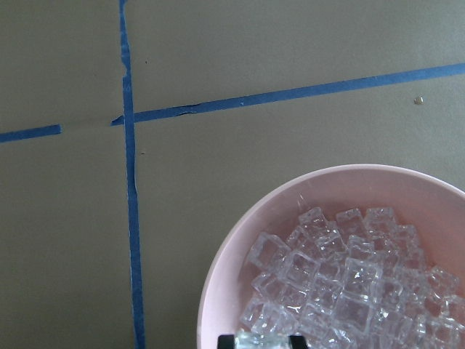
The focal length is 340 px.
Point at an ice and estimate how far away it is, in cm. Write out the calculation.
Position in the image: (269, 251)
Opposite edges: (258, 267), (278, 237)
Span in the image = √((278 − 258)² + (267 − 237)²) = 36 px
Actual span ≈ 2.8 cm
Distance from the camera = focal length × actual span ÷ span in the image = 340 × 2.8 ÷ 36 = 26.4 cm
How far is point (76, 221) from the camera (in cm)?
32.4
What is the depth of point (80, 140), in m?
0.34
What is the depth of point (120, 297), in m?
0.31
